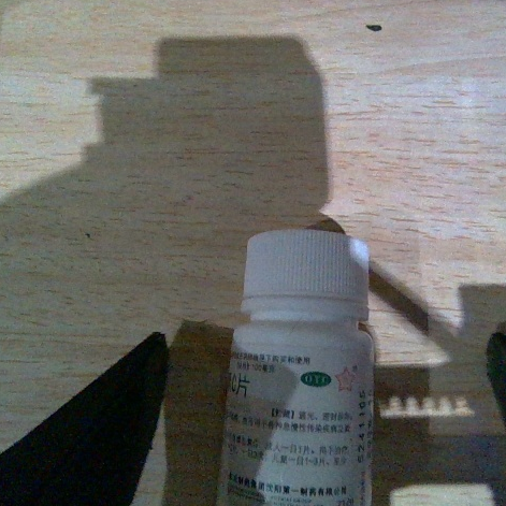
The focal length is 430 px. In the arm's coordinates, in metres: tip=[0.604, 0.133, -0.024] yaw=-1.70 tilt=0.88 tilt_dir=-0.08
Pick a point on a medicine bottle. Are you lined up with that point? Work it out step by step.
Medicine bottle: at (301, 366)
Going straight down, the gripper lands at: (323, 349)
Error right in the image ≈ -0.005 m
Error up in the image ≈ -0.006 m
Image right, in the arm's axes = (cos(yaw), sin(yaw)) = (cos(-1.70), sin(-1.70)) = (-0.129, -0.992)
Image up, in the arm's axes = (-sin(yaw), cos(yaw)) = (0.992, -0.129)
Move = error right · image right + error up · image up = -0.005 · (-0.129, -0.992) + (-0.006) · (0.992, -0.129) = (-0.005, 0.006) m
Goal = tip + move = (0.604, 0.133) + (-0.005, 0.006) = (0.599, 0.139) m
Distance to move = √((-0.005)² + 0.006²) = 0.008 m
Lined up (within 0.02 m)? 0.008 < 0.02, so yes
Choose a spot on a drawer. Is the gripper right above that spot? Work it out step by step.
Drawer: at (461, 152)
Going straight down, the gripper lands at: (323, 349)
Error right in the image ≈ 0.035 m
Error up in the image ≈ 0.050 m
Image right, in the arm's axes = (cos(yaw), sin(yaw)) = (cos(-1.70), sin(-1.70)) = (-0.129, -0.992)
Image up, in the arm's axes = (-sin(yaw), cos(yaw)) = (0.992, -0.129)
Move = error right · image right + error up · image up = 0.035 · (-0.129, -0.992) + 0.050 · (0.992, -0.129) = (0.045, -0.041) m
Goal = tip + move = (0.604, 0.133) + (0.045, -0.041) = (0.649, 0.092) m
Distance to move = √(0.045² + (-0.041)²) = 0.061 m
Lined up (within 0.02 m)? 0.061 ≥ 0.02, so no
